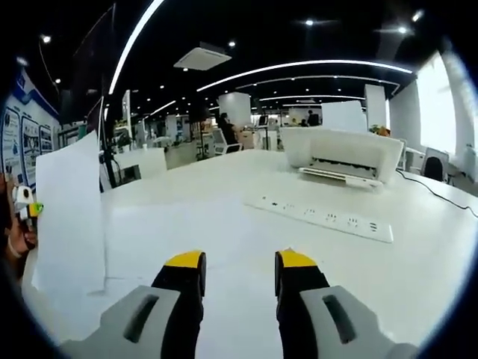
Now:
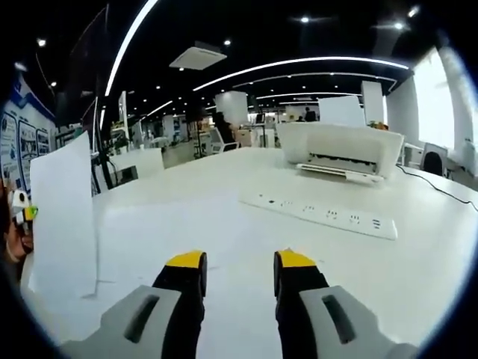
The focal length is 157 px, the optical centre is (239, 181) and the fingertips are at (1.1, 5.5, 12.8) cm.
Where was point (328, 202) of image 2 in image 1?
[328, 205]
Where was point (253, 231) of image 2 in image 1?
[257, 232]
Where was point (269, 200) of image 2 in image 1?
[272, 202]
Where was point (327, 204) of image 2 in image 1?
[327, 208]
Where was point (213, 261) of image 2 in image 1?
[212, 261]
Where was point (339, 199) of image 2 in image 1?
[339, 203]
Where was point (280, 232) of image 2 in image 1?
[281, 233]
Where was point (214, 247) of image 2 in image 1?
[215, 247]
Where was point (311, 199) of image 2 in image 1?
[312, 202]
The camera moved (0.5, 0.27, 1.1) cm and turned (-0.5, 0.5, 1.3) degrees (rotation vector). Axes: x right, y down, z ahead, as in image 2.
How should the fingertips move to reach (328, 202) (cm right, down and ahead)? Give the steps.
Same point in image 1: (328, 205)
Lens distortion: too large to triangulate
Estimated depth ≈ 26.5 cm
Right of the camera ≈ 17.0 cm
Down from the camera ≈ 4.0 cm
From the fingertips = (right, down, depth) - fingertips = (17.0, 4.0, 26.5) - (1.1, 5.5, 12.8) = (15.9, -1.5, 13.7) cm
Is that point where the fingertips would close? no
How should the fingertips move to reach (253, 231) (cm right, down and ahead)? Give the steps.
Same point in image 1: (257, 232)
Lens distortion: small
Corrected for the turn = (257, 232) rotated by (0.5, -0.5, -1.3) degrees = (257, 230)
Disparity in x = 257 - 253 = 4 px, too small to triangulate
Estimated depth ≈ 21.5 cm
Right of the camera ≈ 2.0 cm
Down from the camera ≈ 7.1 cm
From the fingertips = (right, down, depth) - fingertips = (2.0, 7.1, 21.5) - (1.1, 5.5, 12.8) = (0.9, 1.6, 8.7) cm
Is that point where the fingertips would close? no
